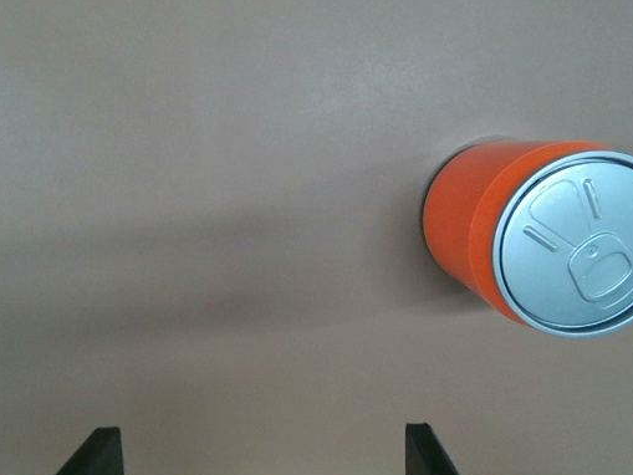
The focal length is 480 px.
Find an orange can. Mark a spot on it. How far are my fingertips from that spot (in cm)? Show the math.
Where the fingertips would meet: pixel (264, 432), depth ≈ 16.4 cm
Orange can: pixel (562, 233), depth ≈ 40.0 cm
Forward = object depth - fingertip depth = 40.0 - 16.4 = 23.6 cm
Right of the fingertips ≈ 23.4 cm
Down from the fingertips ≈ -8.0 cm
Straight-line distance = √(forward² + right² + down²) = √(23.6² + 23.4² + (-8.0)²) = 34.2 cm
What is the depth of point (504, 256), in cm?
40.8
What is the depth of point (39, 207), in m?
0.603
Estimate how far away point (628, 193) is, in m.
0.392
